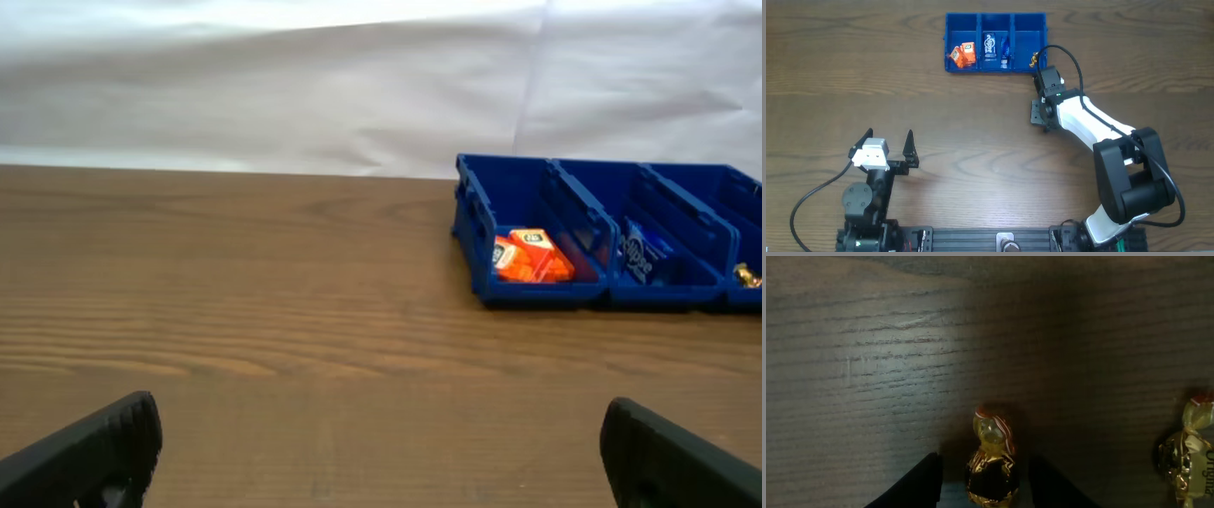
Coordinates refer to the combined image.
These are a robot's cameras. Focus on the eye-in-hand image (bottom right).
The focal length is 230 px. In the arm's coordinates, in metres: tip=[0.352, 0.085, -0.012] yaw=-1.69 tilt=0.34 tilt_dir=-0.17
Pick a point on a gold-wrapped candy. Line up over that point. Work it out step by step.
Gold-wrapped candy: at (1186, 455)
Spot straight below the gripper: (989, 454)
Error right in the image ≈ 0.078 m
Error up in the image ≈ 0.005 m
Image right, in the arm's axes = (cos(yaw), sin(yaw)) = (cos(-1.69), sin(-1.69)) = (-0.119, -0.993)
Image up, in the arm's axes = (-sin(yaw), cos(yaw)) = (0.993, -0.119)
Move = error right × image right + error up × image up = 0.078 × (-0.119, -0.993) + 0.005 × (0.993, -0.119) = (-0.004, -0.078) m
Target = tip + move = (0.352, 0.085) + (-0.004, -0.078) = (0.348, 0.007) m
Distance to move = √((-0.004)² + (-0.078)²) = 0.078 m
Lined up already (within 0.02 m)? 0.078 ≥ 0.02, so no
